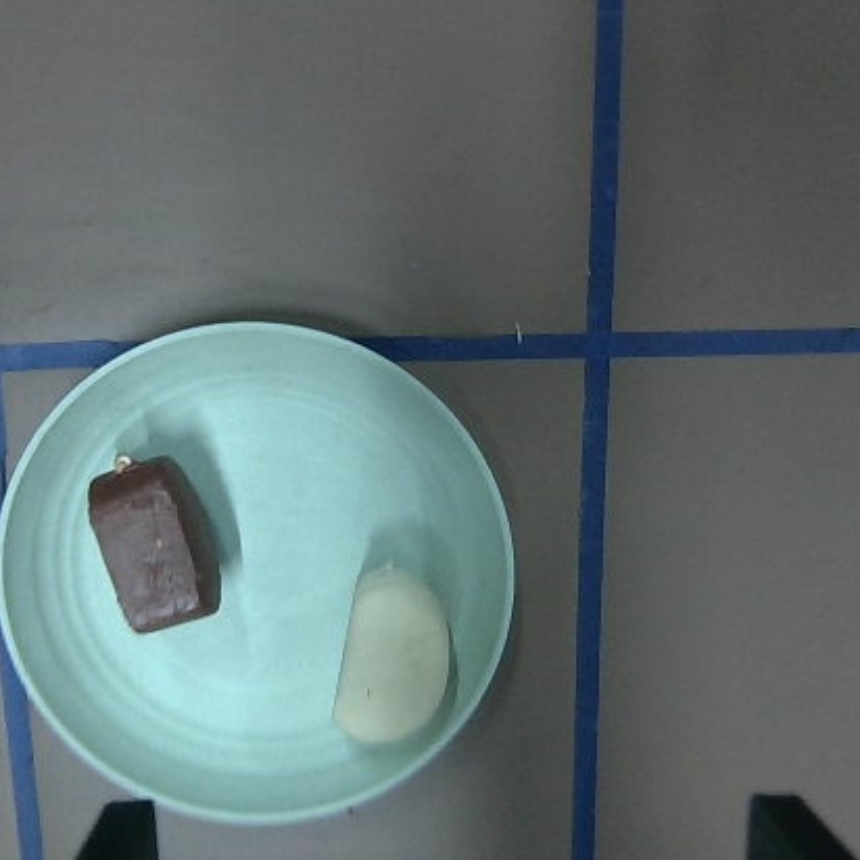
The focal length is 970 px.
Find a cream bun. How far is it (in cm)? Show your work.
Position in the image: (391, 656)
Edge pixels: (381, 746), (413, 576)
Size in pixels = sqrt((413 - 381)^2 + (746 - 576)^2) = 173 px
Physical size: about 6.6 cm
Distance from the camera = focal length * physical size / size in pixels = 970 * 6.6 / 173 = 37.0 cm
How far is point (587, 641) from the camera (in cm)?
40.7
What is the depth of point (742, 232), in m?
0.373
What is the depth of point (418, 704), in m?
0.366
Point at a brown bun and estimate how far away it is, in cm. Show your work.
Position in the image: (153, 545)
Edge pixels: (126, 459), (184, 622)
Size in pixels = sqrt((184 - 126)^2 + (622 - 459)^2) = 173 px
Physical size: about 6.4 cm
Distance from the camera = focal length * physical size / size in pixels = 970 * 6.4 / 173 = 35.9 cm
